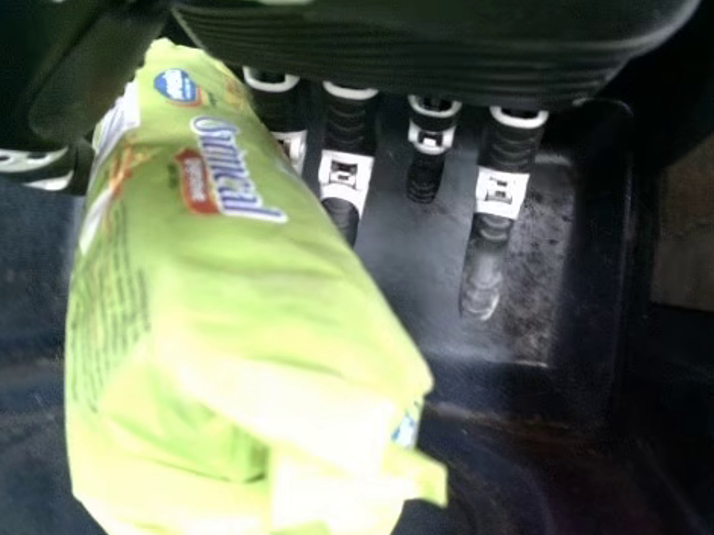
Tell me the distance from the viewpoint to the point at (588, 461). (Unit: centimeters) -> roughly 23.3 cm
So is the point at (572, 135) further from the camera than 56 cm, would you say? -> no
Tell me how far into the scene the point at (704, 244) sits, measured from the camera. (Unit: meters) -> roughly 0.156 m
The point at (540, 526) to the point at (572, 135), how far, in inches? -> roughly 9.1 in
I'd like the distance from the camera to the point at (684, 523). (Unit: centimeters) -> roughly 13.5 cm
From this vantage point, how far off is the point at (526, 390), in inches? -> roughly 12.7 in
